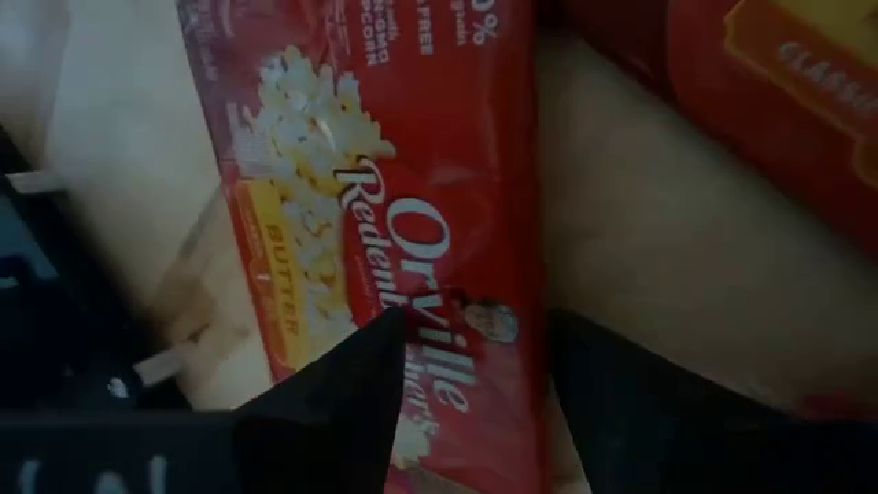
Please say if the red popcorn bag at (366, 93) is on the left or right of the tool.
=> left
